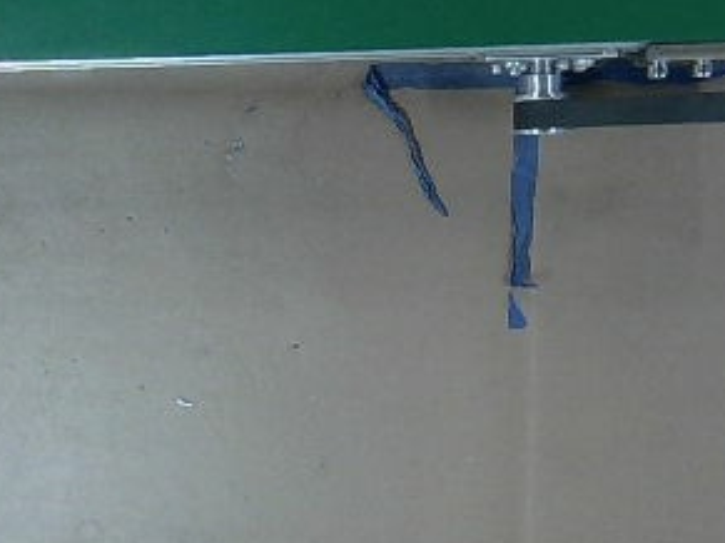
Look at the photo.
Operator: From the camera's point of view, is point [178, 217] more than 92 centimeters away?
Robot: no
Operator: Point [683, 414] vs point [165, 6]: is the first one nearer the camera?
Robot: no
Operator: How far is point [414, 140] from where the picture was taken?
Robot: 47 centimeters
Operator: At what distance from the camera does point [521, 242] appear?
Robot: 48 centimeters
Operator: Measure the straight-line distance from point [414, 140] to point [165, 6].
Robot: 12 centimeters
